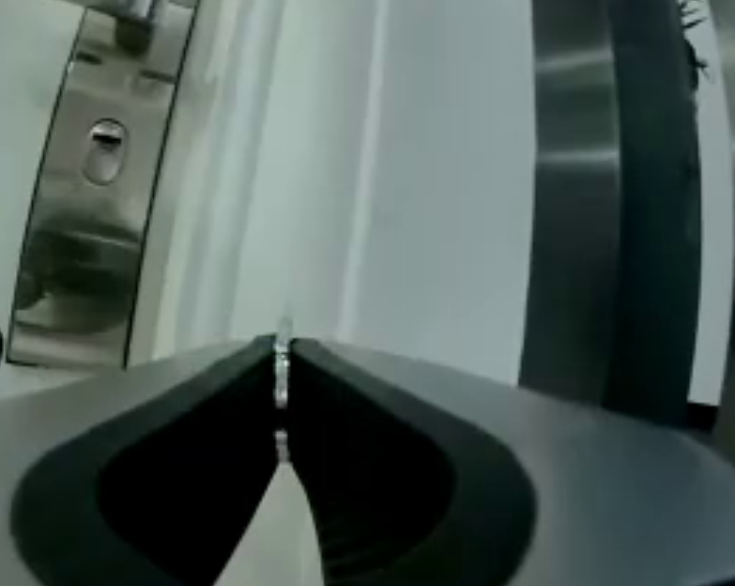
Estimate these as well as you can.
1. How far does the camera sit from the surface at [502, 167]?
approx. 32.2 centimetres
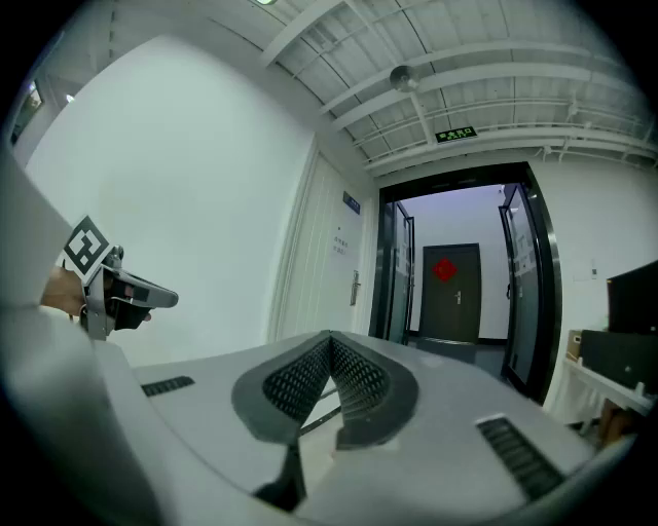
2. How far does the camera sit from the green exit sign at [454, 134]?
approx. 82.0 centimetres
